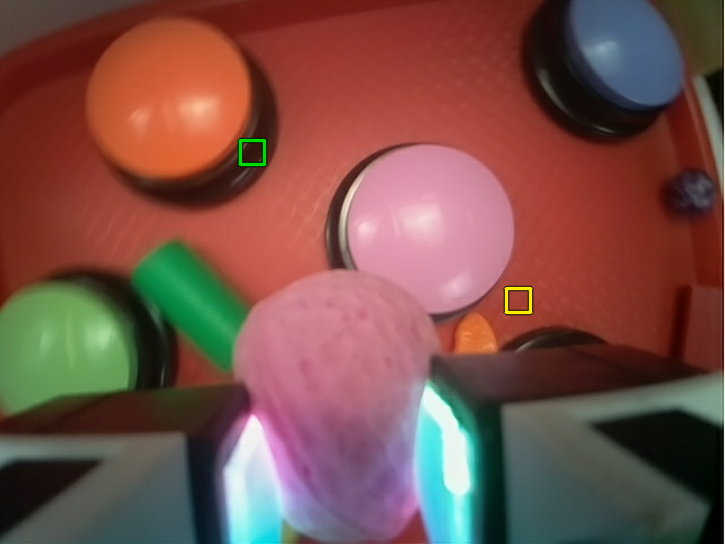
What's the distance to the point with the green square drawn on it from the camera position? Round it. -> 17 cm
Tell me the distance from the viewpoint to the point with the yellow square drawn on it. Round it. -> 19 cm
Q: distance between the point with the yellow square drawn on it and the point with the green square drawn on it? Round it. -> 15 cm
